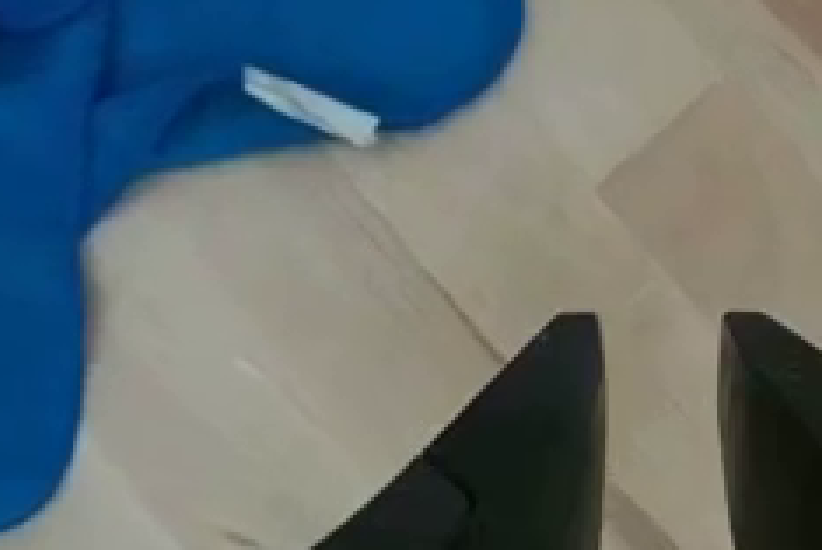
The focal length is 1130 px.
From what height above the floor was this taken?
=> The camera is 295 millimeters above the floor.
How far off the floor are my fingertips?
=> To bring its tips level with the floor, the hand must descend 185 millimeters.
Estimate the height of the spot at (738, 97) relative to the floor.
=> Relative to the floor, the height of the spot at (738, 97) is 0 millimeters.
